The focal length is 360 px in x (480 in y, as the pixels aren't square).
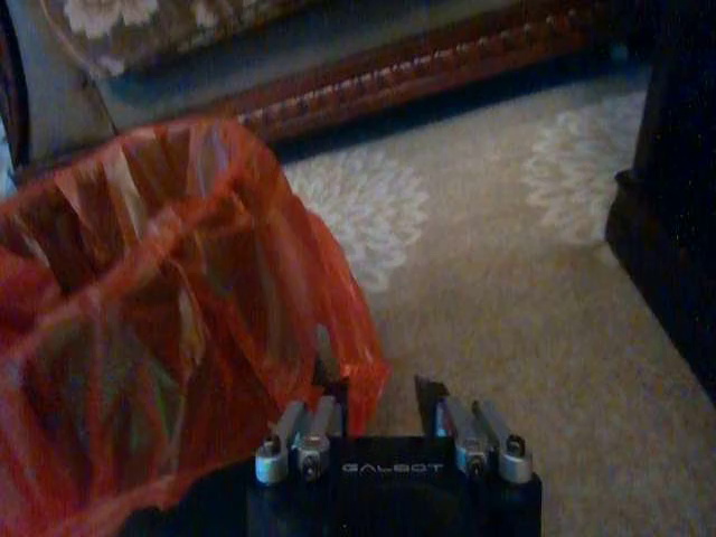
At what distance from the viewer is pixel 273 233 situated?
233mm

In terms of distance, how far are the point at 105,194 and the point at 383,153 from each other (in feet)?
1.856

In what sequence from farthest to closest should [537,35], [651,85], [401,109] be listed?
[401,109]
[537,35]
[651,85]

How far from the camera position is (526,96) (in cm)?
78.1

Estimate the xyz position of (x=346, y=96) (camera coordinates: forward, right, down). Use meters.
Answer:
(0.723, -0.029, -0.266)

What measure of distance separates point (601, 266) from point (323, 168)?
55.6 centimetres

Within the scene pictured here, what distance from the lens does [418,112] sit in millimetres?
872

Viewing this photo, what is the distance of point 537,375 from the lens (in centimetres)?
39.0

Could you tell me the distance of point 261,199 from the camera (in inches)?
9.13

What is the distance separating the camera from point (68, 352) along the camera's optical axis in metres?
0.161

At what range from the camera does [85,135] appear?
77.0 cm

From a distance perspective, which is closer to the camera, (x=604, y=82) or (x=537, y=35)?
(x=537, y=35)

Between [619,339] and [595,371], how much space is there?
46mm

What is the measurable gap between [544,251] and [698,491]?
25.7 cm

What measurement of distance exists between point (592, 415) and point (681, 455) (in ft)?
0.219

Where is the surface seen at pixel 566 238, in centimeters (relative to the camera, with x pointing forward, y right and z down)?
(50.2, 28.5, -3.8)

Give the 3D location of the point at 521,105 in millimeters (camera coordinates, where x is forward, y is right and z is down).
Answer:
(764, 339, -268)

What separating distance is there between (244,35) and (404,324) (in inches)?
20.16

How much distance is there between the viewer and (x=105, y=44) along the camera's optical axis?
0.611 m

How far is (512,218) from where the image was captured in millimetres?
554

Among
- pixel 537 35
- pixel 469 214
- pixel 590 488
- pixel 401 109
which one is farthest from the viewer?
pixel 401 109

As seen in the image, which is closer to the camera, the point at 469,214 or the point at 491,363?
the point at 491,363

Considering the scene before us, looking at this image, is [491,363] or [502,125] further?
[502,125]
